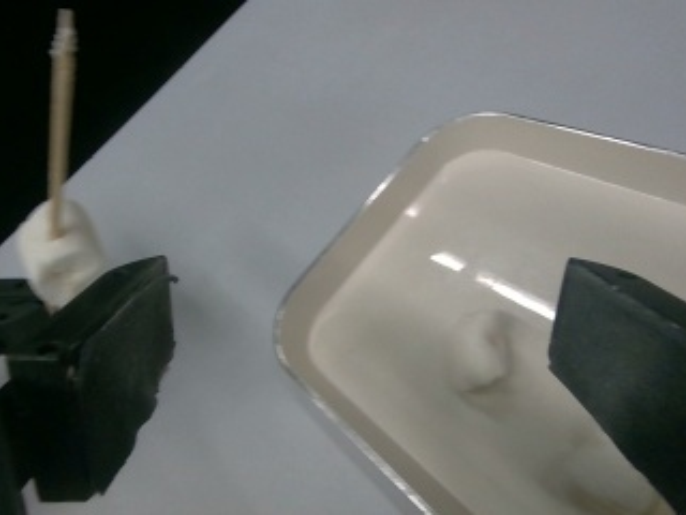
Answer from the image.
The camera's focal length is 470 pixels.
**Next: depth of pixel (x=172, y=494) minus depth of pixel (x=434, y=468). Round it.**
4 cm

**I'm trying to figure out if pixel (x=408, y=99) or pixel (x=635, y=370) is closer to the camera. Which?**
pixel (x=635, y=370)

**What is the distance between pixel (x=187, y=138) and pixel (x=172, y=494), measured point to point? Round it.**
27 cm

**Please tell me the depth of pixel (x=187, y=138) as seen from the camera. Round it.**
37 cm

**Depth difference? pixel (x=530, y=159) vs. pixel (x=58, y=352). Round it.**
16 cm

